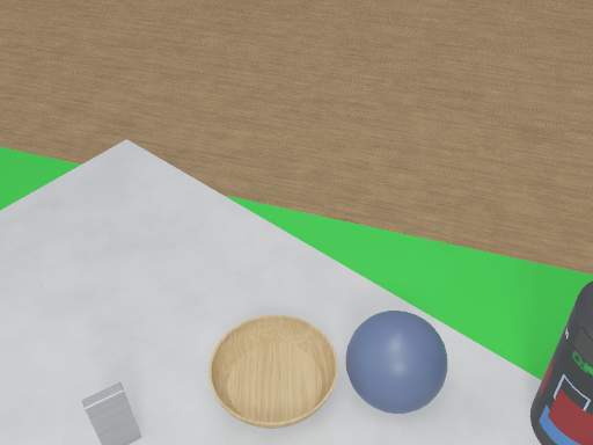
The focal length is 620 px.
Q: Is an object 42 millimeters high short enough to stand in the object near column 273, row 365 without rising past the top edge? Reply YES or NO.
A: NO.
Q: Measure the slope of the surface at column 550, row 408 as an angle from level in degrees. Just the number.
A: 90
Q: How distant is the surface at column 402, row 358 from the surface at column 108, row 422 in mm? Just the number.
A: 191
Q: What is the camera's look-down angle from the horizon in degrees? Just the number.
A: 43
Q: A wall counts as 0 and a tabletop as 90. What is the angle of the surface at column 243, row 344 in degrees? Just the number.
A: 31
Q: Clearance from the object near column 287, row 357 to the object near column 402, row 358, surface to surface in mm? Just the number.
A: 6
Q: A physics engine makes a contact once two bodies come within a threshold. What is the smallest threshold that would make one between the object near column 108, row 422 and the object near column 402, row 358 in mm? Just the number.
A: 144
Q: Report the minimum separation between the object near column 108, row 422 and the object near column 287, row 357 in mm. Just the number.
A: 53
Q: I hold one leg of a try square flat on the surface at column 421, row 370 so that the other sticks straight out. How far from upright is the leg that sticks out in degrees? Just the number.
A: 49
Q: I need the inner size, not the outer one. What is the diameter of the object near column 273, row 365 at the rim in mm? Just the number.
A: 87
